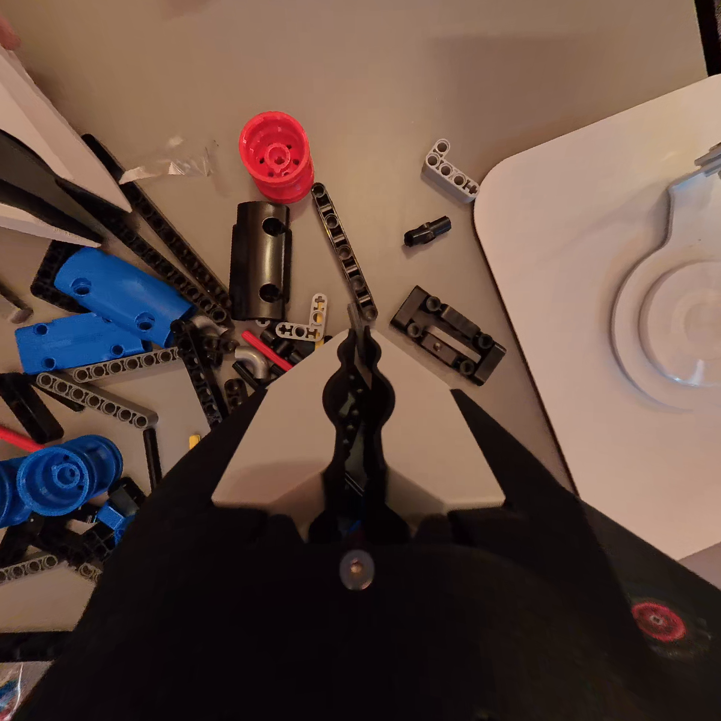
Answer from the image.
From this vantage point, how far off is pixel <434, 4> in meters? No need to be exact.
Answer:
0.15 m
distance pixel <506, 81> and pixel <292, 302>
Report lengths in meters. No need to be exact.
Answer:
0.16 m
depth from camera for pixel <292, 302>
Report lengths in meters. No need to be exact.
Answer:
0.16 m
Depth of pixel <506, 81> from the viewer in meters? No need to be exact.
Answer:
0.15 m
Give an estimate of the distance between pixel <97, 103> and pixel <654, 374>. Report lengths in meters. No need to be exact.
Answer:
0.31 m
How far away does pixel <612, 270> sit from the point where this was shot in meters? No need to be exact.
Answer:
0.16 m
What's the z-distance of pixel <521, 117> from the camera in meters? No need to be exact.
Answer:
0.16 m
